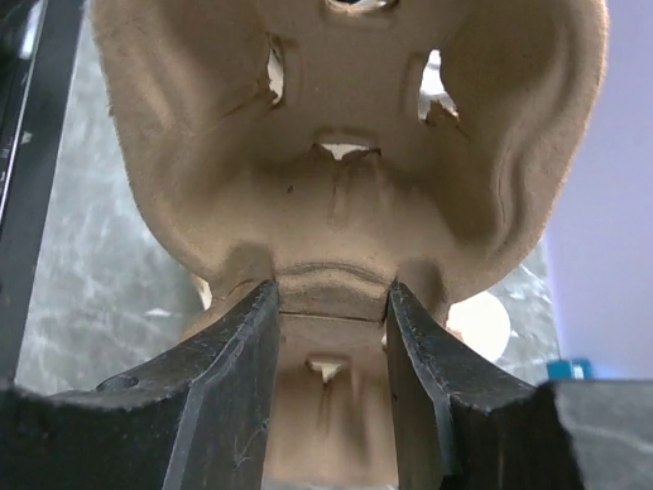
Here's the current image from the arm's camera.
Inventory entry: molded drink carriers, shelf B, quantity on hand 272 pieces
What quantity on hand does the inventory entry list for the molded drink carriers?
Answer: The entry lists 272 pieces on hand.
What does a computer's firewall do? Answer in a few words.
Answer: Filters network traffic to block threats.
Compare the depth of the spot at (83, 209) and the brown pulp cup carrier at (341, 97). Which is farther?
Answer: spot at (83, 209)
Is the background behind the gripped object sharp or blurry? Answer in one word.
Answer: Blurry
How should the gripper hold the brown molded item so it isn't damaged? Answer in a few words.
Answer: Gently, without crushing or tearing it.
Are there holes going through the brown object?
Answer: Yes, there are several.
